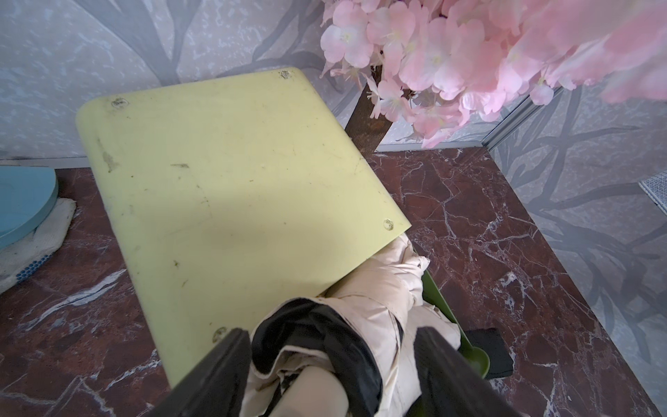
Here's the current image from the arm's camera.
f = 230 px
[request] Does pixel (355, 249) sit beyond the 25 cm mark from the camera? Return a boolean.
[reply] False
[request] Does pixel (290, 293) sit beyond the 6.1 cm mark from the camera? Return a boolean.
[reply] True
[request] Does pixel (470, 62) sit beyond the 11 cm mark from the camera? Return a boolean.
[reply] True
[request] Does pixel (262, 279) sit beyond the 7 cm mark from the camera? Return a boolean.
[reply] True
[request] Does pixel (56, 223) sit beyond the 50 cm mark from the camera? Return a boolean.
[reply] False
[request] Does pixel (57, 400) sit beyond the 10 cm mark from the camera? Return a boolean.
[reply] True
